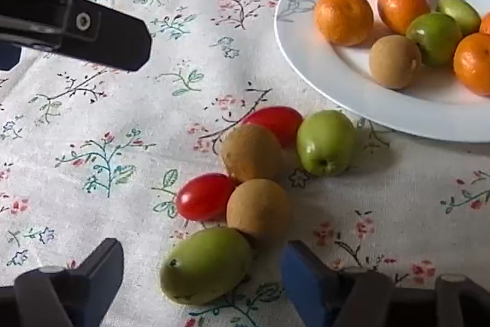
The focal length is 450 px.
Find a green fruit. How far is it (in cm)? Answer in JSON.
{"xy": [208, 264], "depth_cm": 16.0}
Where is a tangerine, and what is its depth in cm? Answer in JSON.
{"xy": [483, 60], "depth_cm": 18.9}
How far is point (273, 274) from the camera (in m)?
0.173
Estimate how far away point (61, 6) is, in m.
0.091
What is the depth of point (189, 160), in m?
0.225
